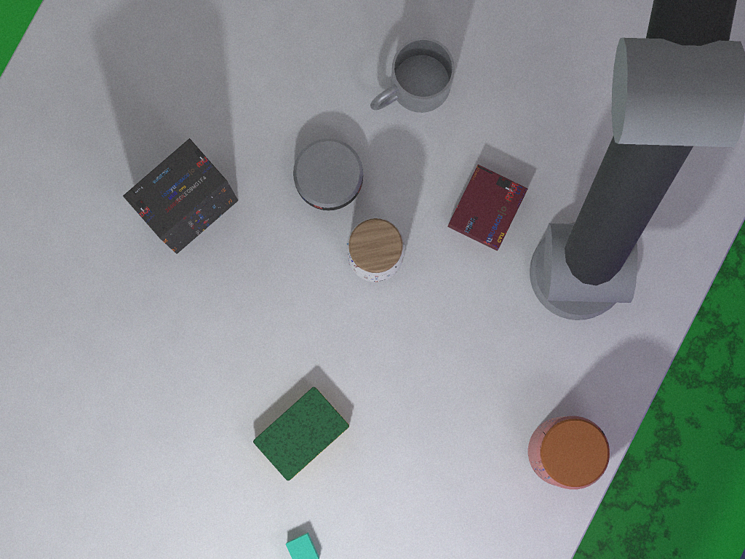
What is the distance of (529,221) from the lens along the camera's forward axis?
2.038m

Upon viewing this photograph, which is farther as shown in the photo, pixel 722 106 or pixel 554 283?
pixel 554 283

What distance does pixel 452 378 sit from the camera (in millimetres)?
2020

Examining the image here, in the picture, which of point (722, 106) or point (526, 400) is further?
point (526, 400)

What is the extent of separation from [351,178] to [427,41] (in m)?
0.188

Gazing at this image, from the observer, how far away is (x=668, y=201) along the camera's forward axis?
2.041m

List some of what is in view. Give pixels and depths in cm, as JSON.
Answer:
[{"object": "mug", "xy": [419, 76], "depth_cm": 205.1}, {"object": "jar", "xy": [569, 452], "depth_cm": 188.0}]

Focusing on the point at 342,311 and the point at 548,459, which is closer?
the point at 548,459

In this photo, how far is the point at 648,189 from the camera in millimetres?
1530

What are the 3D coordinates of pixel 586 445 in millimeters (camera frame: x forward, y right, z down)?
(1881, 243, 188)

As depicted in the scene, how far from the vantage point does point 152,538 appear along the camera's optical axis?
6.569ft

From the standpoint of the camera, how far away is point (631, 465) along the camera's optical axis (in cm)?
276.8

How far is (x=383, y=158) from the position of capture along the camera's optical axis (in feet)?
6.710

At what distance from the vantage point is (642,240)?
2.036 meters

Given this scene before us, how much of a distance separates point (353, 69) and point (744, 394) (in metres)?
1.073

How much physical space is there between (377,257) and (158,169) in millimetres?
271

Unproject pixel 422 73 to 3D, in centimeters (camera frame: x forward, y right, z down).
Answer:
(205.1, 6.2, -25.5)

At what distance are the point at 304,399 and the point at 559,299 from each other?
32.8cm
